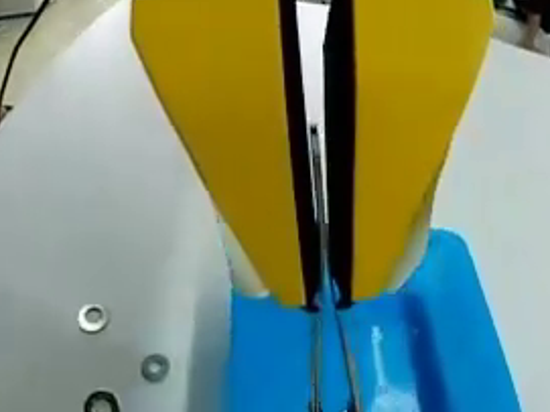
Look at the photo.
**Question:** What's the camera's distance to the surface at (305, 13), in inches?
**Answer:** ~24.3 in

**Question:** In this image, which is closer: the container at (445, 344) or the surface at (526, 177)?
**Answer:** The container at (445, 344)

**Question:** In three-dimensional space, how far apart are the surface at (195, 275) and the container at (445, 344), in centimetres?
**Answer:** ~14.8 cm

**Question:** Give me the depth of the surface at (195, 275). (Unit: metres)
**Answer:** ~0.251 m

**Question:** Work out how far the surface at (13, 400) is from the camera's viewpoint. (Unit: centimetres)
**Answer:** ~17.9 cm

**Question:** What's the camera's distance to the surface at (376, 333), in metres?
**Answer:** ~0.228 m

